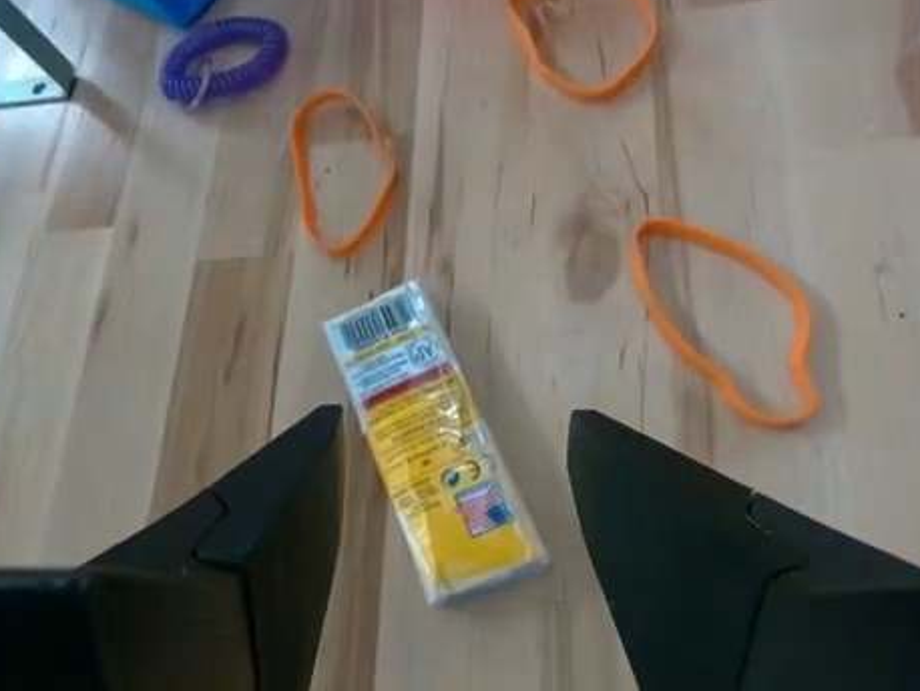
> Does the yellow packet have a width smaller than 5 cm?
yes
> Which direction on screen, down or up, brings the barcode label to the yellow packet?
down
